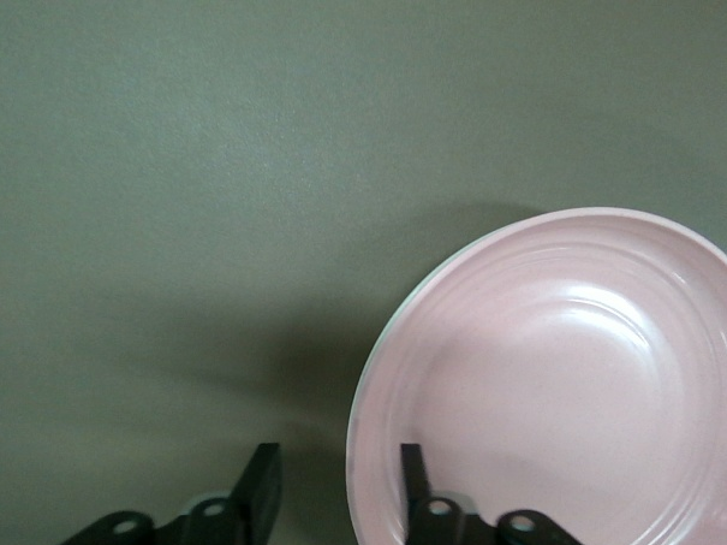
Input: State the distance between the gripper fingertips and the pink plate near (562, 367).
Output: 4.3 inches.
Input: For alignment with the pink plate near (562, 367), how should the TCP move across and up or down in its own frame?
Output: 3.8 inches to the right and 1.0 inches up.
